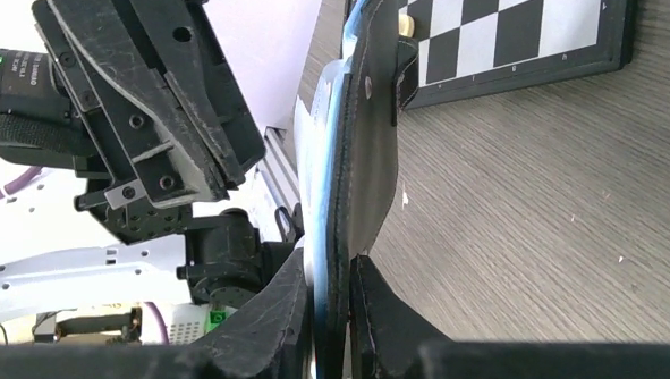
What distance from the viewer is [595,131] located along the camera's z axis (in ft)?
0.84

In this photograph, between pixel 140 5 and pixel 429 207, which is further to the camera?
pixel 429 207

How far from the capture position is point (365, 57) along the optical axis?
13.6 cm

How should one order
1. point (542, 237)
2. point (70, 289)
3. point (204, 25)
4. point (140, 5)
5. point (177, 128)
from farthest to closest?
point (70, 289) → point (542, 237) → point (204, 25) → point (140, 5) → point (177, 128)

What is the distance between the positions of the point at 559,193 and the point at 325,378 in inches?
8.32

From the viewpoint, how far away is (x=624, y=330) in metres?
0.23

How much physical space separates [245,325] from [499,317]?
0.835 ft

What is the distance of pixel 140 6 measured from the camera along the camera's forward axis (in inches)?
8.19

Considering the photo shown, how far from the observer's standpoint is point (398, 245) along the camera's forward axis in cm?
41.7

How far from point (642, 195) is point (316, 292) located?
0.19 metres

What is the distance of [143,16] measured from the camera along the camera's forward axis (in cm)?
20.7

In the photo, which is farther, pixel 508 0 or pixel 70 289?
pixel 70 289

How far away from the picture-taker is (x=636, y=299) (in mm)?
228

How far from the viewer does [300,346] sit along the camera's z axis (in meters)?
0.09

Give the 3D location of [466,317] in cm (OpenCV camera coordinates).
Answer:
(9.0, 8.7, 33.1)

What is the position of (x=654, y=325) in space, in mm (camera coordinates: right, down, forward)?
(147, 62, 219)

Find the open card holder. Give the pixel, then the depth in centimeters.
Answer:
(370, 124), 14.6 centimeters
